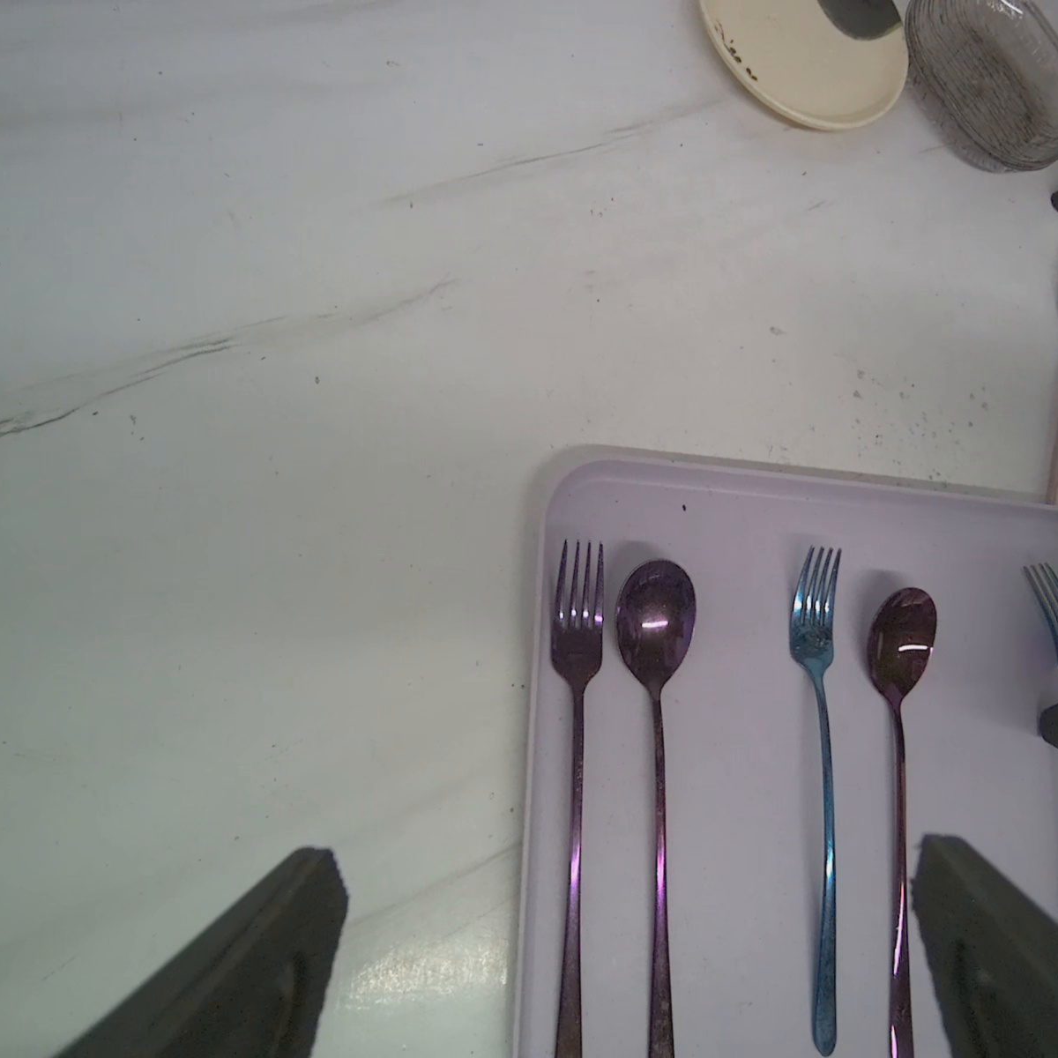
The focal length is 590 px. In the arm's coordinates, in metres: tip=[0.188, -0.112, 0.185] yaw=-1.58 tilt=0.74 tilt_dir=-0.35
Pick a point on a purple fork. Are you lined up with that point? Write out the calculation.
Purple fork: pixel (578, 622)
Going straight down, the gripper lands at: (472, 740)
Error right in the picture ≈ 0.045 m
Error up in the picture ≈ 0.047 m
Picture right, in the arm's axes = (cos(yaw), sin(yaw)) = (cos(-1.58), sin(-1.58)) = (-0.009, -1.000)
Picture up, in the arm's axes = (-sin(yaw), cos(yaw)) = (1.000, -0.009)
Move = error right × picture right + error up × picture up = 0.045 × (-0.009, -1.000) + 0.047 × (1.000, -0.009) = (0.047, -0.045) m
Goal = tip + move = (0.188, -0.112) + (0.047, -0.045) = (0.235, -0.157) m
Distance to move = √(0.047² + (-0.045)²) = 0.065 m
Lined up (within 0.02 m)? 0.065 ≥ 0.02, so no
